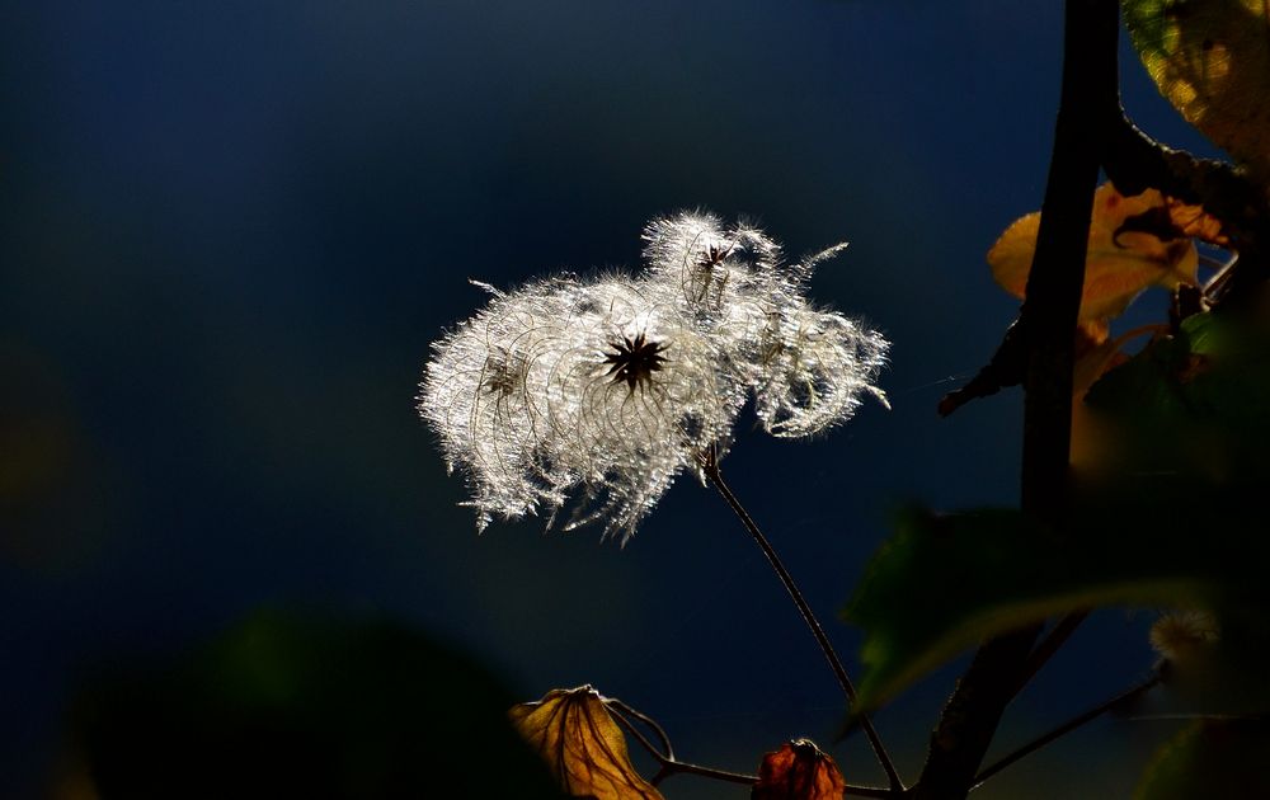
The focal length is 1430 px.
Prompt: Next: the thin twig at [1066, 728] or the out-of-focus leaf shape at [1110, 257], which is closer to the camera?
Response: The thin twig.

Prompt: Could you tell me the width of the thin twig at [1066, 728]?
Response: 0.2 centimeters.

